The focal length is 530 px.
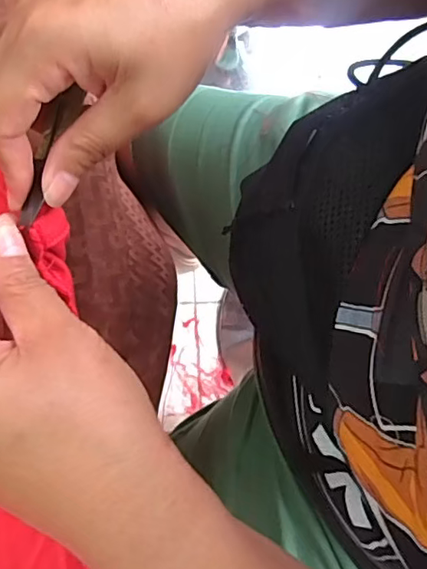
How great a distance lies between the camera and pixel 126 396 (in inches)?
7.09

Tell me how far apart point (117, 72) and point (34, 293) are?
0.087 metres

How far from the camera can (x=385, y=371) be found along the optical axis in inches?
10.24

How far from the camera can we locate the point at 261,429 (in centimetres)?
47.0

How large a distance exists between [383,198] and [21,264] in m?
0.185

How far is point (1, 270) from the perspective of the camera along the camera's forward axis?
19.2 centimetres

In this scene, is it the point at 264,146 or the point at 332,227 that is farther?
the point at 264,146

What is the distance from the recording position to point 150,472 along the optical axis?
0.569ft

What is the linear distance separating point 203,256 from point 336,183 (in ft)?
0.838

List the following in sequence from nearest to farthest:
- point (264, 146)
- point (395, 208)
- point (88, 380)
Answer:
1. point (88, 380)
2. point (395, 208)
3. point (264, 146)

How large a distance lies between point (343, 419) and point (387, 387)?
3.4 cm

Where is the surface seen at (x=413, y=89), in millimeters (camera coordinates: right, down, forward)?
(109, -111, 290)

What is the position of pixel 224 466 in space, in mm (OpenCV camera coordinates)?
(5, 140, 462)

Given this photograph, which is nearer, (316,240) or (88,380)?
(88,380)

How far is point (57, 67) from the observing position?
17.3 cm

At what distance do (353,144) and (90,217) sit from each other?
15.7 cm

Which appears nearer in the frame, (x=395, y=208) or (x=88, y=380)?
(x=88, y=380)

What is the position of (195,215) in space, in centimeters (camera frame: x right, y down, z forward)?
(-2.0, -7.2, 51.1)

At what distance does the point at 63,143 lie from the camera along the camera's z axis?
0.200m

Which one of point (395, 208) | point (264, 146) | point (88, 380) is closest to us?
point (88, 380)

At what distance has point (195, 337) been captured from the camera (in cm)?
98.6

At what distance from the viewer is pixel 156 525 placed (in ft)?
0.561

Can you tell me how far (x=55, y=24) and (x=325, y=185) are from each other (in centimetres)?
18.1
